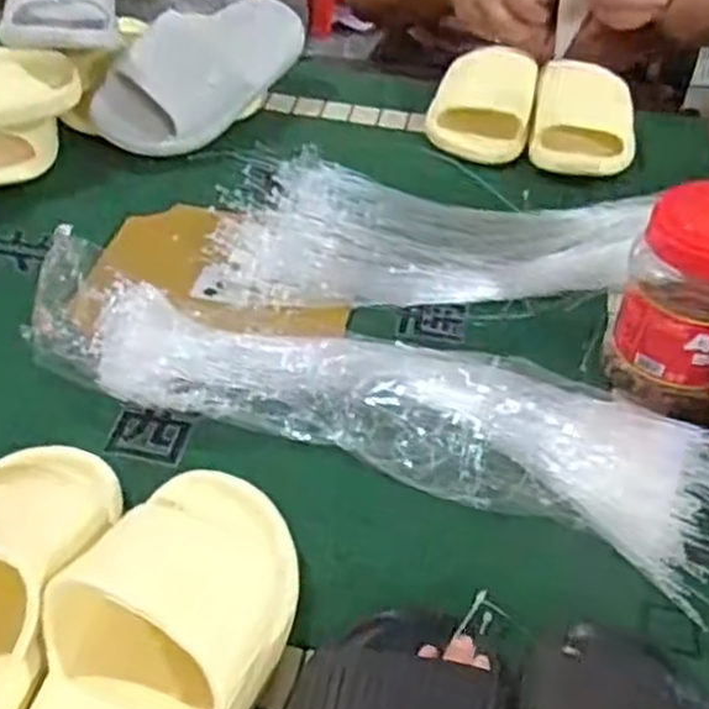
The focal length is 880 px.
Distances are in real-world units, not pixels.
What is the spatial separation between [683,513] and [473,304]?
0.845 feet

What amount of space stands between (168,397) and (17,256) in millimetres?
267

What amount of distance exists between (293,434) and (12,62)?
1.579 ft

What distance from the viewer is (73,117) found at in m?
0.87

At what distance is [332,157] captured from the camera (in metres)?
0.88

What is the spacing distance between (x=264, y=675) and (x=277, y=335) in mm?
264

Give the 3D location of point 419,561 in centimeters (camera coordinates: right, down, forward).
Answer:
(4.0, 12.7, 53.5)

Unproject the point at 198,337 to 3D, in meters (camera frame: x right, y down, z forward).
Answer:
(-0.108, -0.011, 0.609)

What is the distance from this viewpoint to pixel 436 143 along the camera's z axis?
0.93 m

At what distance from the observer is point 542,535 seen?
535 mm

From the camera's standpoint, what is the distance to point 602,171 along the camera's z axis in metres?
0.90

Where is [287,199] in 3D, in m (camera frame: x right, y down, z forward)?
(-0.059, -0.136, 0.783)

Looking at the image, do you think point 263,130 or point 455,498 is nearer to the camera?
point 455,498

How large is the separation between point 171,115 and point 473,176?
295 millimetres

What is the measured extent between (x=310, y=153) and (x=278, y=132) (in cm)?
7.1

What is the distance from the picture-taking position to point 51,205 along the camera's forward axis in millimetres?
797

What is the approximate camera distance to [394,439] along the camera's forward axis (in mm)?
583

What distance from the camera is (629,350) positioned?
2.067 ft

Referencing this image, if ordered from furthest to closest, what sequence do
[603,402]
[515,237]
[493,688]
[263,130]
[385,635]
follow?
[263,130] > [515,237] > [603,402] > [385,635] > [493,688]

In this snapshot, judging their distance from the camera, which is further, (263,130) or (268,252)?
(263,130)

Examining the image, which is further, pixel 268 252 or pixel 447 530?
pixel 268 252

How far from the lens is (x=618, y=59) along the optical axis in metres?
1.19

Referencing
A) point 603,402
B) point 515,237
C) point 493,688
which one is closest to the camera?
point 493,688
